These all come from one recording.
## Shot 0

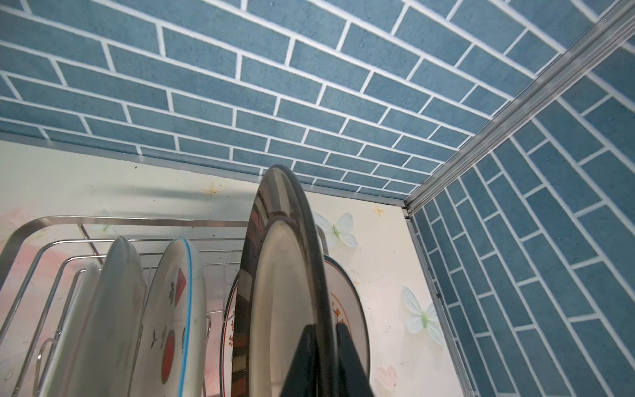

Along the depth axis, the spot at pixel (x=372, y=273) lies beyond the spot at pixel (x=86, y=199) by 127 mm.
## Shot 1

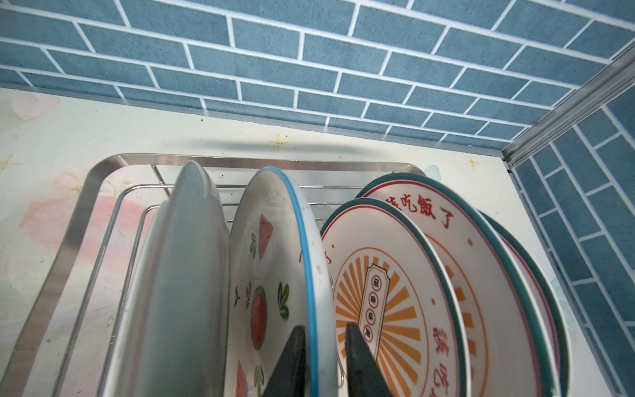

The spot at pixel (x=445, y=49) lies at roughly 322 mm from the camera.
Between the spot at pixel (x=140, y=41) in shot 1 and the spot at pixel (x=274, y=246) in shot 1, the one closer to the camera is the spot at pixel (x=274, y=246) in shot 1.
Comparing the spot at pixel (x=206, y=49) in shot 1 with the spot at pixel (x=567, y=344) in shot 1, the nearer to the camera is the spot at pixel (x=567, y=344) in shot 1.
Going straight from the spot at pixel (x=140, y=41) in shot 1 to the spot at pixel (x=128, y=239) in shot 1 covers 247 mm.
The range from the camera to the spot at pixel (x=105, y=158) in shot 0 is 372 mm.
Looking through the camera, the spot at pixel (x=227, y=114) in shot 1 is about 391 mm away.
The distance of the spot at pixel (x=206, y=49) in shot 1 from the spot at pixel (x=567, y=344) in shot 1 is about 445 mm.
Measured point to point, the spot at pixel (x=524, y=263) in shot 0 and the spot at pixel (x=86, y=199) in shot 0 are 732 mm apart.
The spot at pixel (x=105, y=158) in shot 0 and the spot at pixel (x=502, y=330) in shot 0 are 767 mm apart.
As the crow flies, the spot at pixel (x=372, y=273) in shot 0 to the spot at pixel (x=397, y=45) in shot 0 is 371 mm.
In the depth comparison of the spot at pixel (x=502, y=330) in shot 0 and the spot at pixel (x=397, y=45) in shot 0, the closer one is the spot at pixel (x=397, y=45) in shot 0.
